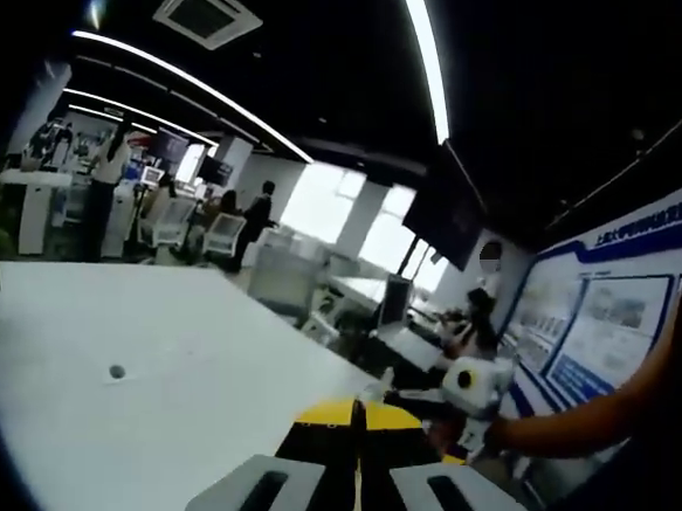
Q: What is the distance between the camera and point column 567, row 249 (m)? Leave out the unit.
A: 2.111
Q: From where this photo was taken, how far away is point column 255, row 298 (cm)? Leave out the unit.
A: 143.4
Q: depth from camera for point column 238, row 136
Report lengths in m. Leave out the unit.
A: 5.504
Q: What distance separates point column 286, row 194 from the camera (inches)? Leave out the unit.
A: 228.3
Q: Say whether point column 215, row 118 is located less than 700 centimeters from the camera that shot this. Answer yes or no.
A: yes
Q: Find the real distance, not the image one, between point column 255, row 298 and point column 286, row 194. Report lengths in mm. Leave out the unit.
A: 4770
